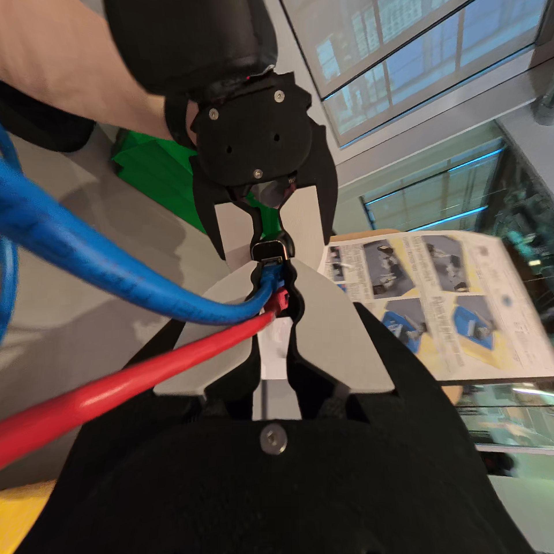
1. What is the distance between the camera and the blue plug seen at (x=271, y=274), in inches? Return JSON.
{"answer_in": 4.9}
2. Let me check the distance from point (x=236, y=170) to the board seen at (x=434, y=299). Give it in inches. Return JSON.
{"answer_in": 17.0}
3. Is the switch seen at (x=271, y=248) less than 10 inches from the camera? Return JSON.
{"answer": true}
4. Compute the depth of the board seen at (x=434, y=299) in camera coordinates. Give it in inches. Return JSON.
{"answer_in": 16.6}
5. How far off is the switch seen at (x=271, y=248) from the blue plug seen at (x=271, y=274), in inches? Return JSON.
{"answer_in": 1.1}
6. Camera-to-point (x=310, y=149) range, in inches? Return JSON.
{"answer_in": 5.6}
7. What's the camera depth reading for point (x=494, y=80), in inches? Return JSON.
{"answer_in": 101.2}
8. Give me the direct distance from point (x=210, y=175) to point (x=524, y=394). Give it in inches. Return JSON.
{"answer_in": 241.3}
